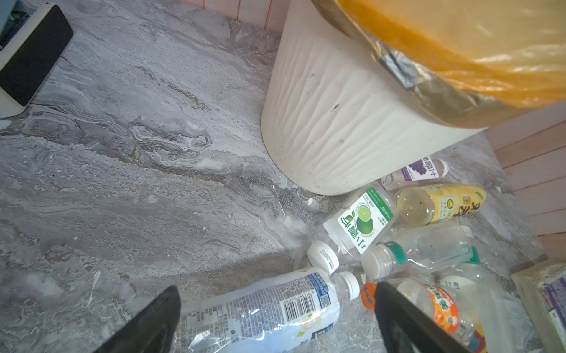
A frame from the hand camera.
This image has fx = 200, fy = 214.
gap fingertips the white-labelled bottle at 425,172:
395 mm.
gap fingertips the blue label at 321,287:
133 mm.
